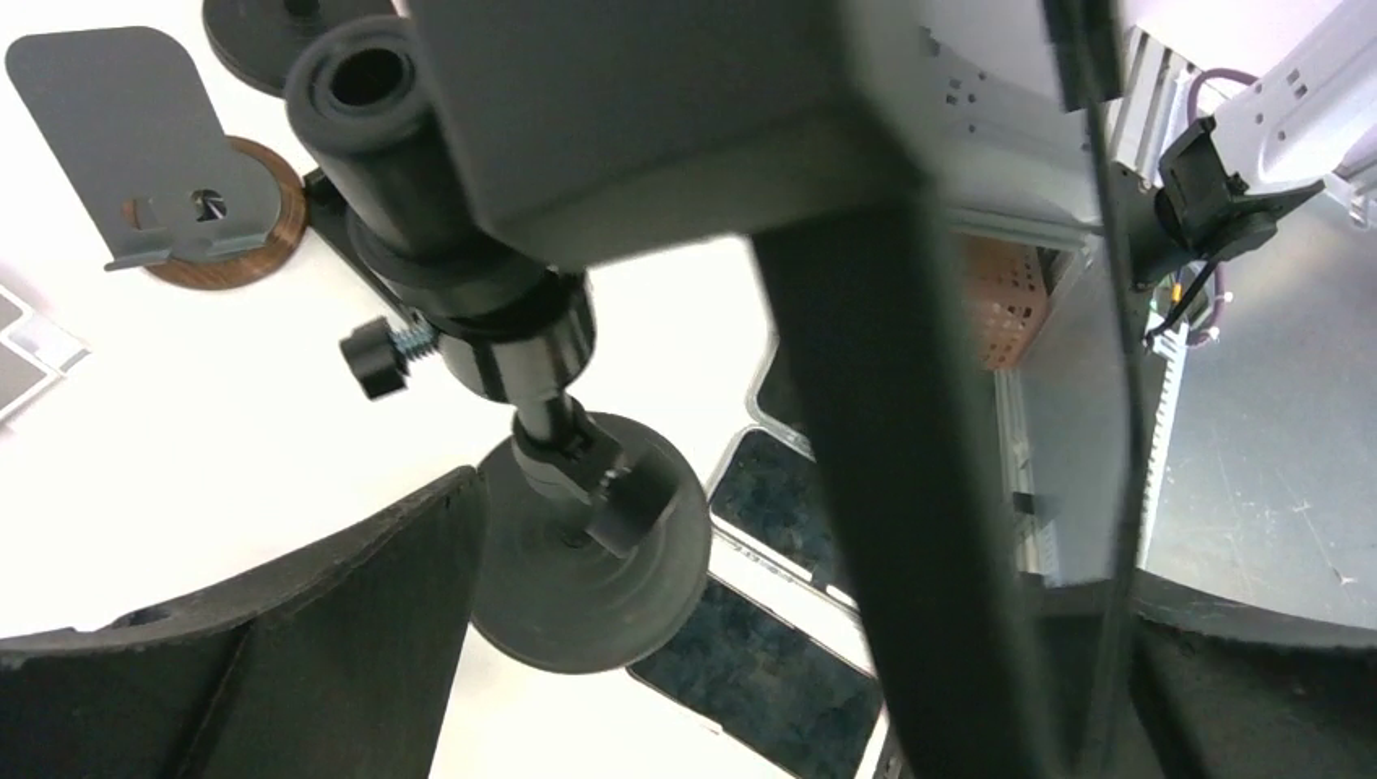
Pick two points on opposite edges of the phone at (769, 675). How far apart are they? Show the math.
Real size ≈ 6.7 cm
Opposite edges: (732, 736), (798, 630)
Size in the image = sqrt((798 - 732)^2 + (736 - 630)^2) = 125 px
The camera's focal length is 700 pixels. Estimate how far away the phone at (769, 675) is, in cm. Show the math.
Depth = focal length * real size / size in the image = 700 * 6.7 / 125 = 37.5 cm
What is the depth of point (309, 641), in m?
0.08
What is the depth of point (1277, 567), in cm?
53.1
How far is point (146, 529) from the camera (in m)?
0.34
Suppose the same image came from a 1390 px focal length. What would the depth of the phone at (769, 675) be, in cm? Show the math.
Depth = focal length * real size / size in the image = 1390 * 6.7 / 125 = 74.5 cm
